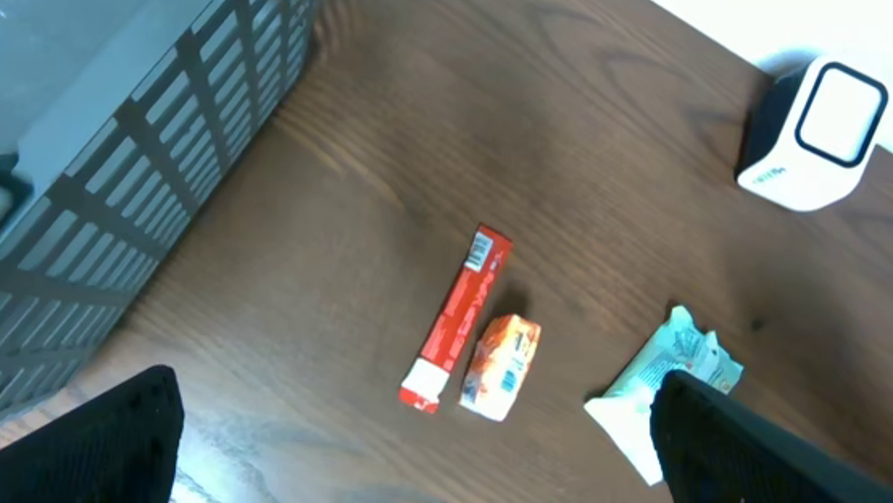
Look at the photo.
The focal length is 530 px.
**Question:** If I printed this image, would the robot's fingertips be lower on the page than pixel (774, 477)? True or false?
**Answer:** False.

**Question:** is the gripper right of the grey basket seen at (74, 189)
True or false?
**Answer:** True

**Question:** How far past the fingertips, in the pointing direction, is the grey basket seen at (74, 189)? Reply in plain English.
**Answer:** Moving straight along its axis, the tool tip reaches the level of the grey basket seen at (74, 189) after 11.4 centimetres.

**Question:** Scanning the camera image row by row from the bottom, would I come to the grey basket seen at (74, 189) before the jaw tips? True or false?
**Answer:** False.

